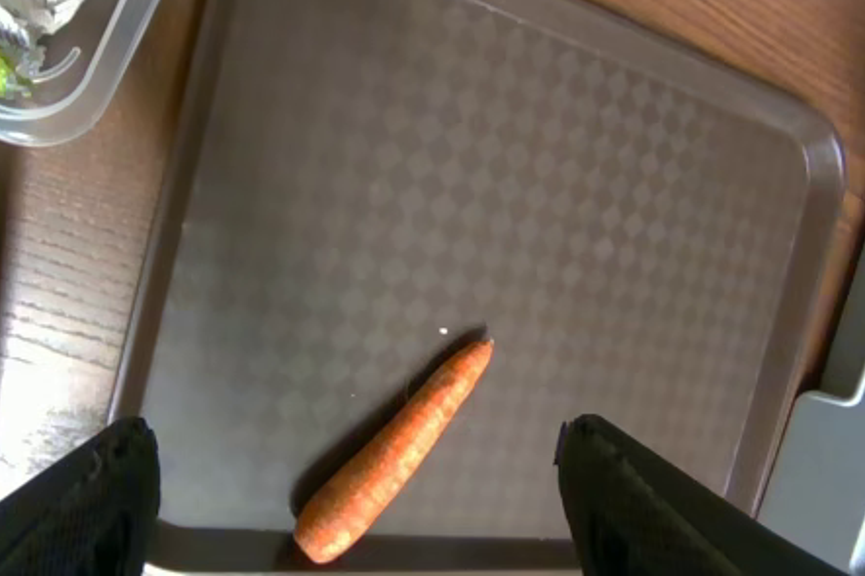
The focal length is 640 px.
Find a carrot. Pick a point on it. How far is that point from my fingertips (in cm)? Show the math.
Where the fingertips would meet: pixel (348, 450), depth ≈ 9.5 cm
Carrot: pixel (360, 491), depth ≈ 28.9 cm
Ahead = object depth − fingertip depth = 28.9 − 9.5 = 19.4 cm
Right of the fingertips ≈ 0.4 cm
Down from the fingertips ≈ 8.7 cm
Straight-line distance = √(ahead² + right² + down²) = √(19.4² + 0.4² + 8.7²) = 21.3 cm
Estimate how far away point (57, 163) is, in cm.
25.2
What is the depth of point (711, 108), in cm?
37.1
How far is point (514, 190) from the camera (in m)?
0.328
